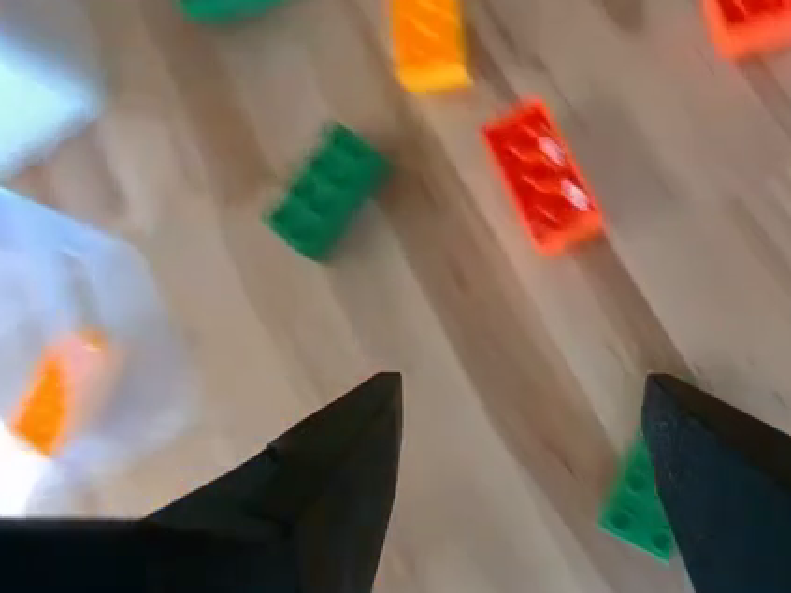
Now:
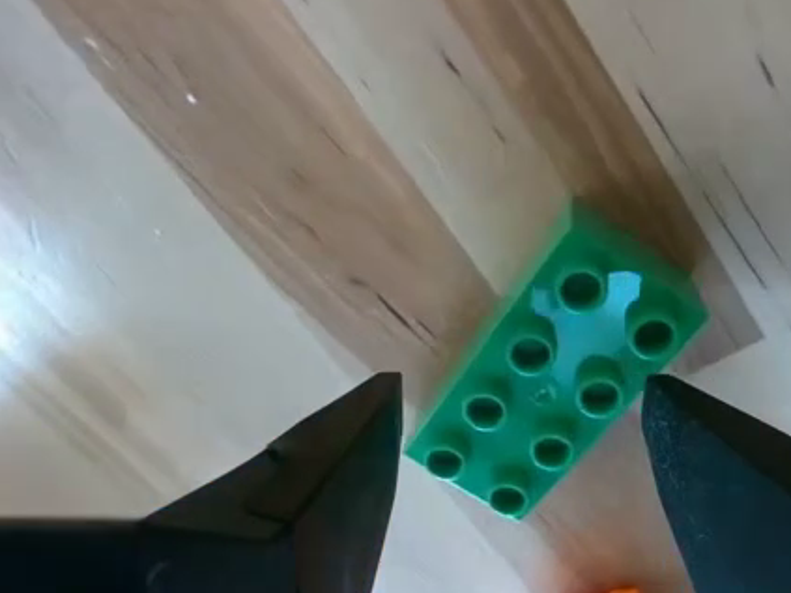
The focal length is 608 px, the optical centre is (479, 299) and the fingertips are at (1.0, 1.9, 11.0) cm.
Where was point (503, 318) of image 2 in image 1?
[628, 464]
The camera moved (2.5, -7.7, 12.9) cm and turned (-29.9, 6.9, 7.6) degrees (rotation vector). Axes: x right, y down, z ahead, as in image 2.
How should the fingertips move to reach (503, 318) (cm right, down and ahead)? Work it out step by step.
In image 1: (628, 464)
Lens distortion: small
With the camera's turn undone = (628, 464) rotated by (29.9, -6.9, -7.6) degrees = (550, 124)
Disparity in y = 124 - 318 = -194 px
Pixels from centre = 124 - 299 = -175 px
Depth = (focal length × move down - pixels from centre × move ahead) / disparity = (608 × (-7.7) - (-175) × 12.9) / (-194) = (-4681.6 - (-2257.5)) / (-194) = -2424.1 / (-194) = 12.5 cm
Right of the camera = (x - centre x) × depth / focal length = (503 - 479) × 12.5 / 608 = 0.5 cm
Down from the camera = (y - centre y) × depth / focal length = (318 - 299) × 12.5 / 608 = 0.4 cm
Offset = (right, down, depth) - fingertips = (0.5, 0.4, 12.5) - (1.0, 1.9, 11.0) = (-0.5, -1.5, 1.5) cm
Would closing now pinch that exact spot? no
